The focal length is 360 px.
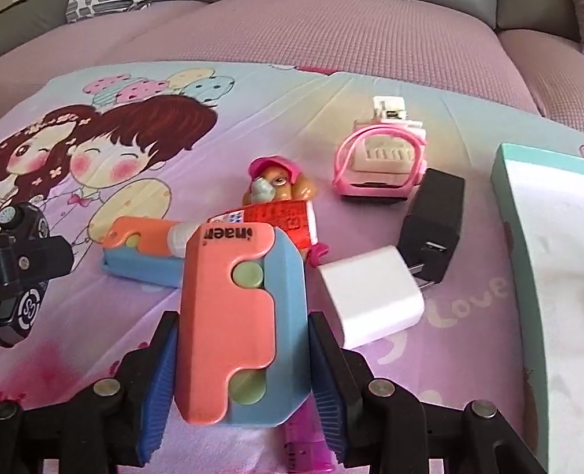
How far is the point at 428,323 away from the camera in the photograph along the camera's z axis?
0.17 metres

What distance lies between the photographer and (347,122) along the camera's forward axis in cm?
28.8

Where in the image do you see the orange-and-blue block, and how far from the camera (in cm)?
(239, 323), 10.6 cm

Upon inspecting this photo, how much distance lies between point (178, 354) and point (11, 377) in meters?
0.14

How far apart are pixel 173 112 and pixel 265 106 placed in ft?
0.30

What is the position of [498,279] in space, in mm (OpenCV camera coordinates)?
(123, 25, 184)

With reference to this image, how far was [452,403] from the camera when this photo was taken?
14.2 centimetres

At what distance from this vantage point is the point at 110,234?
0.20 m

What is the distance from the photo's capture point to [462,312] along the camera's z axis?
17.4 cm

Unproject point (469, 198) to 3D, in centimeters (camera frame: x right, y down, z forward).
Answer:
(12.5, -2.5, 22.5)

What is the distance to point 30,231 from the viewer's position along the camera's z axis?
0.13 metres

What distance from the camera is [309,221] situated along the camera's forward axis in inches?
6.50

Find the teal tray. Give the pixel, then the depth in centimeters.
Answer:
(522, 282), 16.3 centimeters

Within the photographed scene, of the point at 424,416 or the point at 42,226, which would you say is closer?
the point at 424,416

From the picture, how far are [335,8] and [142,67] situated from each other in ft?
1.19

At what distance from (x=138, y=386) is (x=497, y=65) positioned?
1.835ft

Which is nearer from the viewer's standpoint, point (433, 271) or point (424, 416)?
point (424, 416)

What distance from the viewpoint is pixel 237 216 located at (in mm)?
171

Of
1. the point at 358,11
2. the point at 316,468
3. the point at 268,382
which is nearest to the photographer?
the point at 268,382
